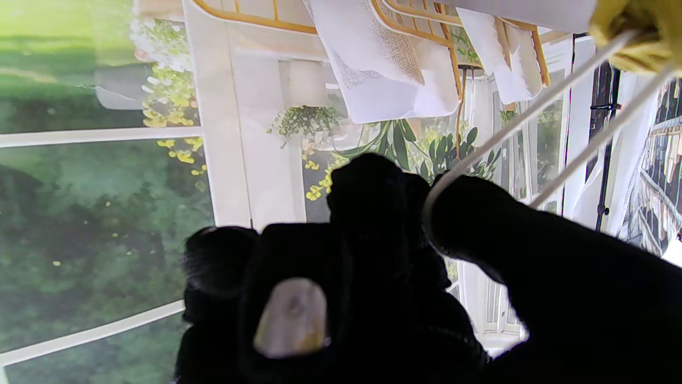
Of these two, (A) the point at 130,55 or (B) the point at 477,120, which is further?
(B) the point at 477,120

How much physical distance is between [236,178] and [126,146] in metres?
0.125

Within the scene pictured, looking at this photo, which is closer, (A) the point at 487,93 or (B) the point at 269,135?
(B) the point at 269,135

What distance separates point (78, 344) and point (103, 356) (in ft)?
0.097

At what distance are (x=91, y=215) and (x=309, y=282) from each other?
366 mm

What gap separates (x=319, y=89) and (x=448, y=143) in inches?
13.46

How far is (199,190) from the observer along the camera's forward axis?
368mm

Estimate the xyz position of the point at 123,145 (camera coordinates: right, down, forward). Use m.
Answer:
(-0.249, -0.049, 0.321)

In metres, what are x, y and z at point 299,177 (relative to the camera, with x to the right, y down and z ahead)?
(-0.075, -0.019, 0.452)

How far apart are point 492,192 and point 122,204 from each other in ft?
1.250

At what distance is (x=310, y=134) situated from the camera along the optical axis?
0.455 m

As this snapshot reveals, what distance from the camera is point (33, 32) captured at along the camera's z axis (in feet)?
0.908

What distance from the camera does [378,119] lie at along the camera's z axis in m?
0.522

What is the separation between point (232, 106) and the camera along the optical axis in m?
0.383

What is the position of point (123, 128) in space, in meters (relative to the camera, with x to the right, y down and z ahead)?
(-0.248, -0.067, 0.320)

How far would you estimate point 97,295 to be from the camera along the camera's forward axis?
1.042 feet

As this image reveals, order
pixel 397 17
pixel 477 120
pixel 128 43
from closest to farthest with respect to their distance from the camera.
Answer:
1. pixel 128 43
2. pixel 397 17
3. pixel 477 120

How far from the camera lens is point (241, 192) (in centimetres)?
40.1

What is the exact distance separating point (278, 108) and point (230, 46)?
0.316 feet

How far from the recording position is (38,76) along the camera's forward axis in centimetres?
28.0

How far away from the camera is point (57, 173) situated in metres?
0.292

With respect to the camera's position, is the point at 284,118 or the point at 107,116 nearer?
the point at 107,116

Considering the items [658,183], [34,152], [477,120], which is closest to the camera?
[34,152]
